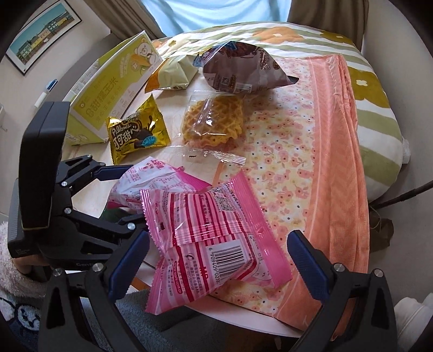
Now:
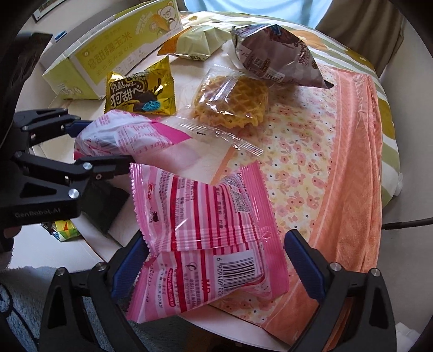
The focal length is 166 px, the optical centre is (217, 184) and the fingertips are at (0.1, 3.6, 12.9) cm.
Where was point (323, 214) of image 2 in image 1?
[315, 201]
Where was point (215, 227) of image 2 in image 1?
[203, 224]
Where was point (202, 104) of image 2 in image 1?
[188, 131]
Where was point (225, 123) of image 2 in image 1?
[210, 143]
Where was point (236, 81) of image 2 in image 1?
[213, 102]
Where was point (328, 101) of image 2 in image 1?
[304, 93]
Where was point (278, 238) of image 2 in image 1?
[270, 230]
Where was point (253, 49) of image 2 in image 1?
[217, 71]
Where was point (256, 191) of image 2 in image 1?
[246, 195]
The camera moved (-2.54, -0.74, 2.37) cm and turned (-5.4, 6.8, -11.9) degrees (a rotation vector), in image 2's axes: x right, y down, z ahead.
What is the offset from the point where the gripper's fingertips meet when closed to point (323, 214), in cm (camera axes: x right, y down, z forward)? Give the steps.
In image 1: (315, 201)
Lens distortion: too large to triangulate
Depth ≈ 12.9 cm
Right of the camera ≈ 9.9 cm
Down from the camera ≈ 2.7 cm
From the fingertips = (right, down, depth) - fingertips = (9.9, 2.7, 12.9) - (0.1, 3.6, 12.9) = (9.8, -0.9, 0.0) cm
Is that point where the fingertips would close? no
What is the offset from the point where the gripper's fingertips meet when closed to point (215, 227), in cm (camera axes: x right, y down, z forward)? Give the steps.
In image 1: (203, 224)
Lens distortion: small
With the camera's turn undone = (203, 224) rotated by (5.4, -6.8, 11.9) degrees = (177, 203)
Shift in x = 177 - 215 = -38 px
Pixels from centre = 177 - 217 = -40 px
Depth = (focal length × move right - pixels from centre × move ahead) / shift = (166 × (-2.54) - (-40) × 2.37) / (-38) = (-421.64 - (-94.8)) / (-38) = -326.84 / (-38) = 8.6 cm
Right of the camera = (x - centre x) × depth / focal length = (215 - 217) × 8.6 / 166 = -0.1 cm
Down from the camera = (y - centre y) × depth / focal length = (227 - 184) × 8.6 / 166 = 2.2 cm
From the fingertips = (right, down, depth) - fingertips = (-0.1, 2.2, 8.6) - (0.1, 3.6, 12.9) = (-0.2, -1.4, -4.3) cm
Is that point where the fingertips would close? no
